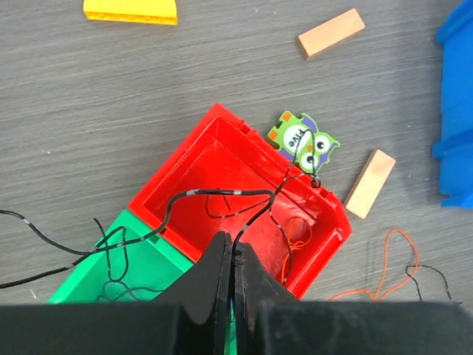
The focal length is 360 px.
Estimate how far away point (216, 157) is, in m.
0.388
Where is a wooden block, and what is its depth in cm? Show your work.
Pixel: (325, 35)
Endpoints: (303, 47), (361, 18)
Size in pixels = √((361 − 303)² + (47 − 18)²) = 65 px
Physical size ≈ 7.5 cm
Distance from the camera = focal length × physical size / size in pixels = 360 × 7.5 / 65 = 41.5 cm
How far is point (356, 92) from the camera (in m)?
0.410
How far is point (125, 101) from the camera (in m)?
0.386
